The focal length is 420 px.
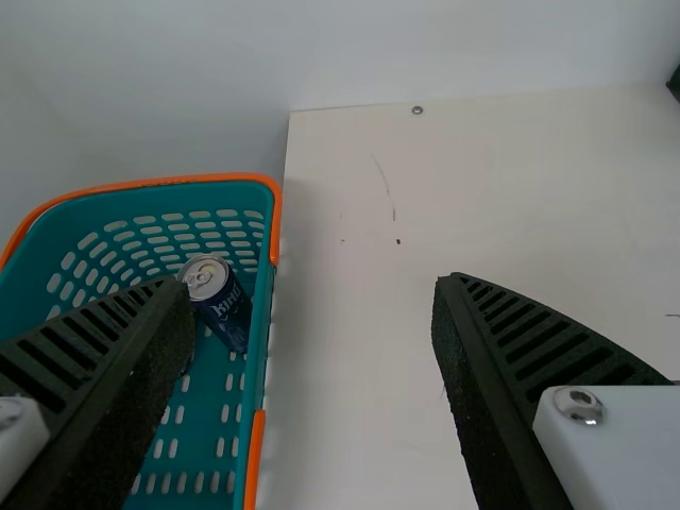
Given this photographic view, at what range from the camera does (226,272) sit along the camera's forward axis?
0.425 meters

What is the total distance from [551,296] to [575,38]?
0.316m

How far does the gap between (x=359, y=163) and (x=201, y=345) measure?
311mm

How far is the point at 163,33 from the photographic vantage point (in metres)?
0.472

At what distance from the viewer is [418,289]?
1.310 feet

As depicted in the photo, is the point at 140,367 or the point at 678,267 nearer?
the point at 140,367

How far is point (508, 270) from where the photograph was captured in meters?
0.401

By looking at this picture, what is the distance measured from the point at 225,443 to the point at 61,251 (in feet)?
0.922

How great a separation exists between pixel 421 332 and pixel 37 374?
331mm

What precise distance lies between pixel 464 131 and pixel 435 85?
0.245ft

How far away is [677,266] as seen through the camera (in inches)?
15.21

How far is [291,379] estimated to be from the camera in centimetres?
36.4

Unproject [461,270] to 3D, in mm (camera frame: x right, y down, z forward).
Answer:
(119, 21, 408)

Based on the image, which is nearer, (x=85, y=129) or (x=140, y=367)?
(x=140, y=367)

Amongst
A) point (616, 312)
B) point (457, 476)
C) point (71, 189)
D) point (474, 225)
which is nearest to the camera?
point (457, 476)

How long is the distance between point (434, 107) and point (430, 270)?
24.4cm

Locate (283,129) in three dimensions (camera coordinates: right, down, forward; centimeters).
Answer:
(-8.0, -16.9, 58.4)

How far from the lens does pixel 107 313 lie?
98 millimetres

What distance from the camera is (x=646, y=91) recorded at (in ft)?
1.697

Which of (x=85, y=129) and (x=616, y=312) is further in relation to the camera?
(x=85, y=129)

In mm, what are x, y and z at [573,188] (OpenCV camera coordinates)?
(253, -65, 447)

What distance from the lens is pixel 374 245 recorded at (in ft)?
1.416

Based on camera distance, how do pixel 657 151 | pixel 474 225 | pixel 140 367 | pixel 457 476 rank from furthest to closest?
pixel 657 151
pixel 474 225
pixel 457 476
pixel 140 367
